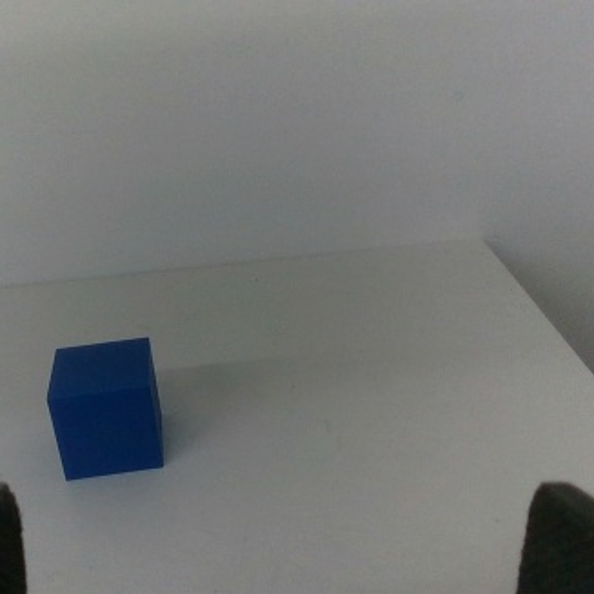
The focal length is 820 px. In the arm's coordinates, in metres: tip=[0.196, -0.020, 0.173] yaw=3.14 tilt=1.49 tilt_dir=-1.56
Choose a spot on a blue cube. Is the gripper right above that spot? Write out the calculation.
Blue cube: pixel (106, 409)
Going straight down, the gripper lands: below the image
Offset right in the image ~ -0.077 m
Offset up in the image ~ 0.248 m
Image right, in the arm's axes = (cos(yaw), sin(yaw)) = (cos(3.14), sin(3.14)) = (-1.000, 0.002)
Image up, in the arm's axes = (-sin(yaw), cos(yaw)) = (-0.002, -1.000)
Move = offset right * image right + offset up * image up = -0.077 * (-1.000, 0.002) + 0.248 * (-0.002, -1.000) = (0.077, -0.248) m
Goal = tip + move = (0.196, -0.020) + (0.077, -0.248) = (0.273, -0.268) m
Length of the move = sqrt(0.077**2 + (-0.248)**2) = 0.260 m
Lined up (within 0.02 m)? 0.260 >= 0.02, so no
